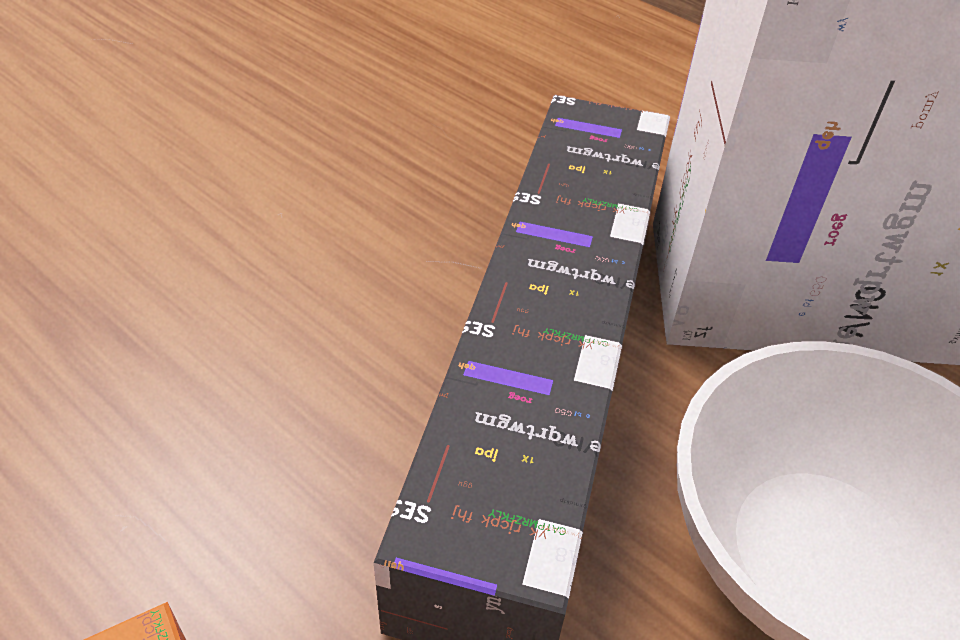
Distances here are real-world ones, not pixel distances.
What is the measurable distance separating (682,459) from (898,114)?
0.318 ft

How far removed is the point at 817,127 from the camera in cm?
21.2

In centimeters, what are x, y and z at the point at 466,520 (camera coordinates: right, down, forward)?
(-0.3, 4.3, 18.6)

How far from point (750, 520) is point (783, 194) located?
8.5 cm

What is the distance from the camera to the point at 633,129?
288mm

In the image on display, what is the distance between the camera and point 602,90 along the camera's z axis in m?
0.370

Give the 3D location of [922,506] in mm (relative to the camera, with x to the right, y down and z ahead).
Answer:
(114, 48, 225)

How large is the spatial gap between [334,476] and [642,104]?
213 mm

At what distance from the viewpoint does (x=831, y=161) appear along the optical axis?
0.219 metres

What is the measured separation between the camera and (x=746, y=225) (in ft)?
0.771

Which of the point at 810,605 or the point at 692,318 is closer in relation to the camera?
the point at 810,605

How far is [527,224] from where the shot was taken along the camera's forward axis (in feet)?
0.831

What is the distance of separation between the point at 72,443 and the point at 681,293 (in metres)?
0.176

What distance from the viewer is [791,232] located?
0.774 feet

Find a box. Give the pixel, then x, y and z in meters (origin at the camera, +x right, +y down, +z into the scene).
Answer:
(526, 393), at (0.011, 0.018, 0.211)

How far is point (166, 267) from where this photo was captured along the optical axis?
287mm

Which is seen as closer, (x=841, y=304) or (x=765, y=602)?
(x=765, y=602)
